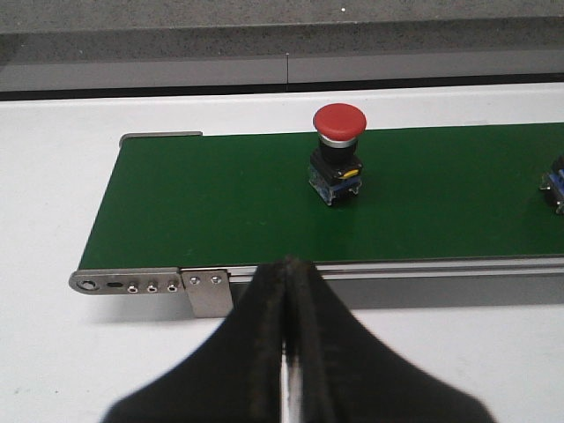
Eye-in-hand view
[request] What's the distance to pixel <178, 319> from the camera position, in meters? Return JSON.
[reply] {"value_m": 0.360}
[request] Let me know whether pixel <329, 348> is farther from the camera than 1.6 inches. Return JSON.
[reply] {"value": true}
